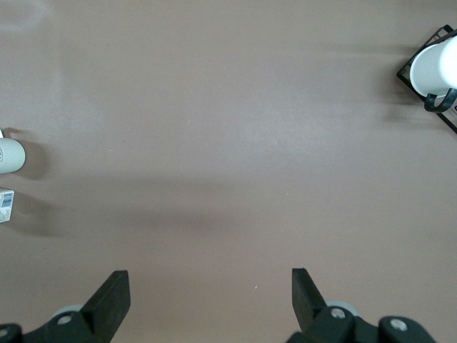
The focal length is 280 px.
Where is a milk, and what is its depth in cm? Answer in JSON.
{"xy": [6, 205], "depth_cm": 62.2}
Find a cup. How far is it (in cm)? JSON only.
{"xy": [11, 154], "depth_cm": 58.2}
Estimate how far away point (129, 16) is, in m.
0.587
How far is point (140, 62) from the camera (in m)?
0.594
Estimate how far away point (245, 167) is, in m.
0.601
